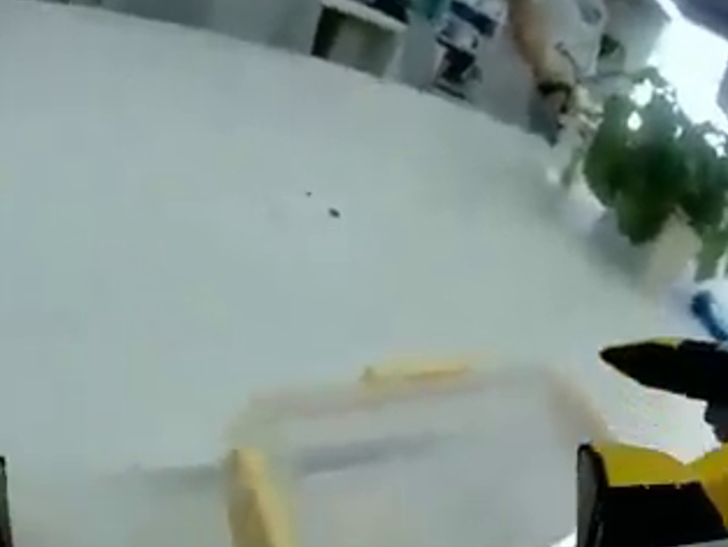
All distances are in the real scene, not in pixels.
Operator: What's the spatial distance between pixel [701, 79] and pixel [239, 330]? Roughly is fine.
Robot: Somewhere around 232in.
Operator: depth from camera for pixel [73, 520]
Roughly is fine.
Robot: The depth is 6in.
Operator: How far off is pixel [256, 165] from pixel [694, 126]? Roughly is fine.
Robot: Roughly 27in.
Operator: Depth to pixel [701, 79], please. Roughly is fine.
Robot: It's about 165in away.
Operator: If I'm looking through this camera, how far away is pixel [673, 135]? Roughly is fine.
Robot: 24in or so.
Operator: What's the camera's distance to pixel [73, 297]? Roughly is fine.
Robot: 9in from the camera.
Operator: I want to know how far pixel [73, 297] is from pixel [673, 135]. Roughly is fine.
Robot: The distance is about 30in.
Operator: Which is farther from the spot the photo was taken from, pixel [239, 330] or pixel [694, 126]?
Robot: Pixel [694, 126] lies farther out.
